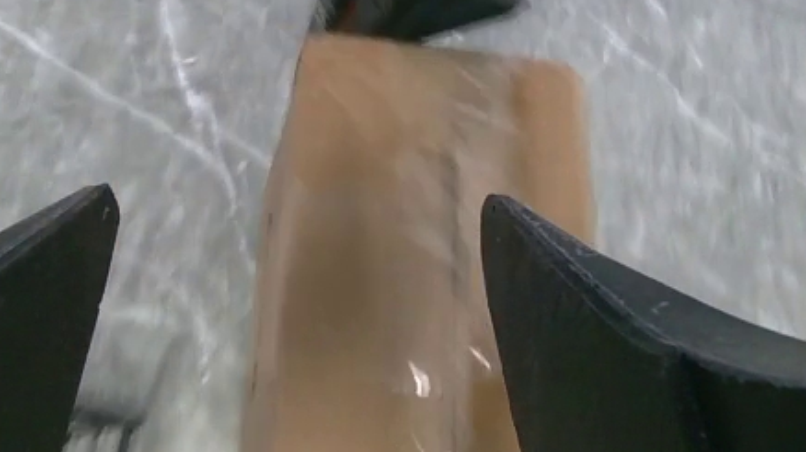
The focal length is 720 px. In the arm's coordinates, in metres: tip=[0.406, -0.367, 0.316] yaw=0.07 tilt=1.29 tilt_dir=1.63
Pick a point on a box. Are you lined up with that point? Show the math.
Box: at (381, 443)
Spot straight below the gripper: (292, 283)
Offset right in the picture ≈ 0.028 m
Offset up in the picture ≈ -0.045 m
Picture right, in the arm's axes = (cos(yaw), sin(yaw)) = (cos(0.07), sin(0.07)) = (0.998, 0.070)
Picture up, in the arm's axes = (-sin(yaw), cos(yaw)) = (-0.070, 0.998)
Move = offset right × picture right + offset up × picture up = 0.028 × (0.998, 0.070) + (-0.045) × (-0.070, 0.998) = (0.031, -0.043) m
Goal = tip + move = (0.406, -0.367) + (0.031, -0.043) = (0.437, -0.410) m
Length of the move = √(0.031² + (-0.043)²) = 0.053 m
Lined up (within 0.02 m)? 0.053 ≥ 0.02, so no
